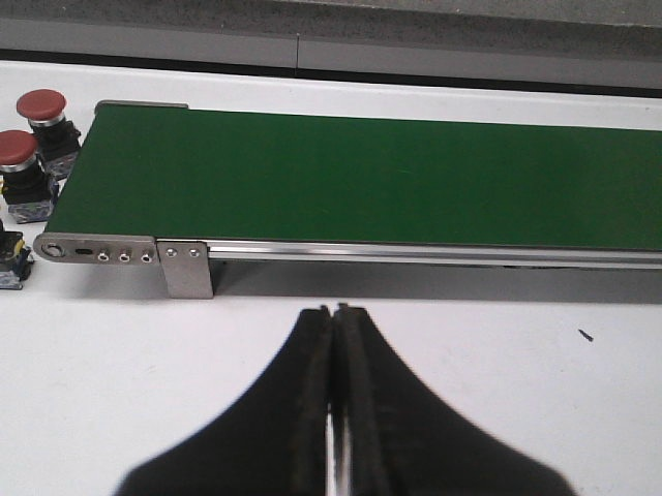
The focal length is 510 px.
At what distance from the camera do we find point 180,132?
42.8 cm

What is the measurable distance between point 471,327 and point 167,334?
23.6 cm

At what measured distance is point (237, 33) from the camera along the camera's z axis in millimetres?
579

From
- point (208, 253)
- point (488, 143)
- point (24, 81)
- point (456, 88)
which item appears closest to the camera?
point (208, 253)

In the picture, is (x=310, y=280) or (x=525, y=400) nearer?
(x=525, y=400)

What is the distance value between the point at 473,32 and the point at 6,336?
0.535 m

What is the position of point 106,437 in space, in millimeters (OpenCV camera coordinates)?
(-145, 136, 328)

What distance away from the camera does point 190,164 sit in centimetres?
40.3

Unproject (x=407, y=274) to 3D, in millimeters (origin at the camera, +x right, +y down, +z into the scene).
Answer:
(65, 42, 437)

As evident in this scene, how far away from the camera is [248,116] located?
1.479 feet

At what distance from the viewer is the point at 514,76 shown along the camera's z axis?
63.7 cm

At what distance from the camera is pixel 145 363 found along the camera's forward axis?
1.189ft

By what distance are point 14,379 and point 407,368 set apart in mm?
355

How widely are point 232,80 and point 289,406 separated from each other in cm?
57.7

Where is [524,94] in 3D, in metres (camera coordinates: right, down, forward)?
(0.242, -0.164, 0.640)

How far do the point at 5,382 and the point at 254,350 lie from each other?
6.56 inches

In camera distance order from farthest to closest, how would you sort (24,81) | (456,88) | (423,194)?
(456,88) → (24,81) → (423,194)

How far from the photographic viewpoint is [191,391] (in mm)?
353

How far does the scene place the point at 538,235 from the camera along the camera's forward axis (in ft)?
1.257

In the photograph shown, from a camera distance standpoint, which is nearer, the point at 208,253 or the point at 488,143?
the point at 208,253

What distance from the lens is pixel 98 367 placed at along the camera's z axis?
1.173ft

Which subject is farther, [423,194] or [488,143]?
[488,143]

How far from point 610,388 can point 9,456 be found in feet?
1.361
